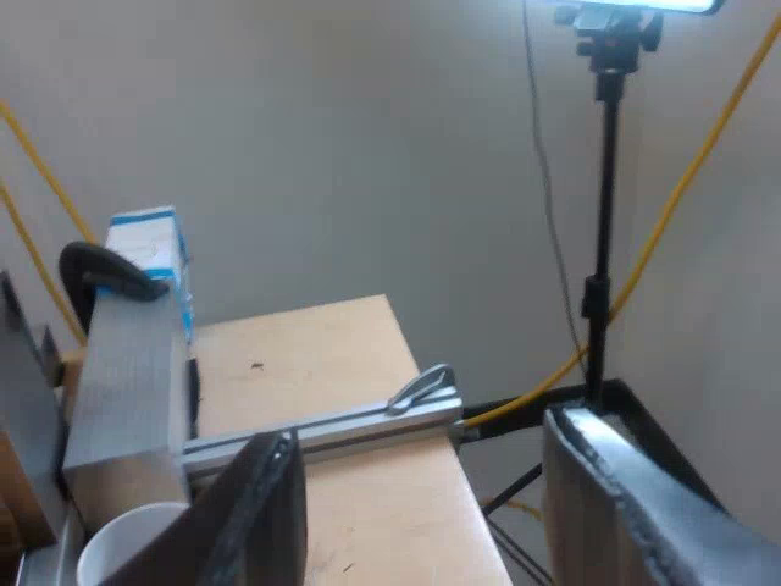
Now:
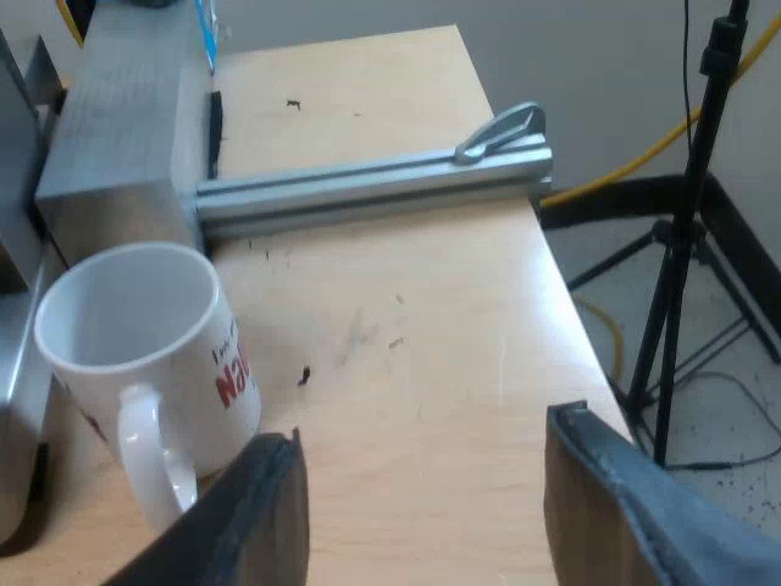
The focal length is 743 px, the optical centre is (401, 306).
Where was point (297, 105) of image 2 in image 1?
[260, 367]
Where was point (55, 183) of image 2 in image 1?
[78, 455]
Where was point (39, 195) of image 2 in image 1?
[66, 466]
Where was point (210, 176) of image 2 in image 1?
[193, 434]
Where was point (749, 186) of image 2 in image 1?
[655, 391]
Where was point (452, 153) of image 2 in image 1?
[384, 406]
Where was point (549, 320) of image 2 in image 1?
[467, 539]
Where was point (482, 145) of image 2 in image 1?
[408, 399]
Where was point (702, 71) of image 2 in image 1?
[583, 315]
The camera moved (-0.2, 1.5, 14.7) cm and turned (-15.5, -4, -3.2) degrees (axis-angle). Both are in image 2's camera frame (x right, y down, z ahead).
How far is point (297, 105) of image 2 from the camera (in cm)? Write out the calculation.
Match in image 1: (260, 367)
Lens distortion: small
Without the rotation = (260, 367) rotated by (15.5, 4, 3.2) degrees = (314, 158)
Shift in y = 158 − 105 = 53 px
Pixels from centre = 158 − 306 = -148 px
Depth = (focal length × move down − pixels from centre × move ahead) ÷ shift = (743 × 1.5 − (-148) × 14.7) ÷ 53 = (1114.5 − (-2175.6)) ÷ 53 = 3290.1 ÷ 53 = 62.1 cm
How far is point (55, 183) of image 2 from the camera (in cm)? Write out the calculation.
Match in image 1: (78, 455)
Lens distortion: small
Without the rotation = (78, 455) rotated by (15.5, 4, 3.2) degrees = (140, 235)
Shift in x = 140 − 55 = 85 px
Pixels from centre = 140 − 401 = -261 px
Depth = (focal length × move right − pixels from centre × move ahead) ÷ shift = (743 × (-0.2) − (-261) × 14.7) ÷ 85 = (-148.6 − (-3836.7)) ÷ 85 = 3688.1 ÷ 85 = 43.4 cm
